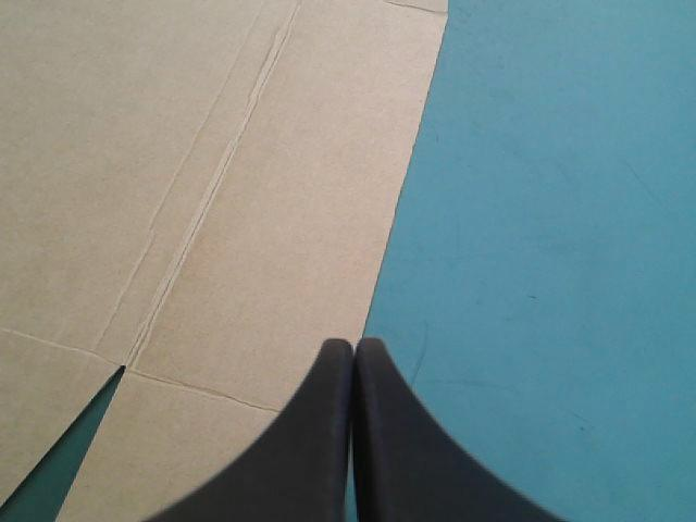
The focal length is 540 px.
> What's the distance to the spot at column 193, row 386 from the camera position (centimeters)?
24.5 centimeters
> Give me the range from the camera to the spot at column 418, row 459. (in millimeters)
74 millimeters
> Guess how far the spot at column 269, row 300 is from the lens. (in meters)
0.266 meters
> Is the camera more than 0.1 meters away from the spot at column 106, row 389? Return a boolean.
True
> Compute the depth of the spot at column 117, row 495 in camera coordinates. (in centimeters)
22.3 centimeters
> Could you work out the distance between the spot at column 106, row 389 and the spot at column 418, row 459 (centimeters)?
20.9 centimeters
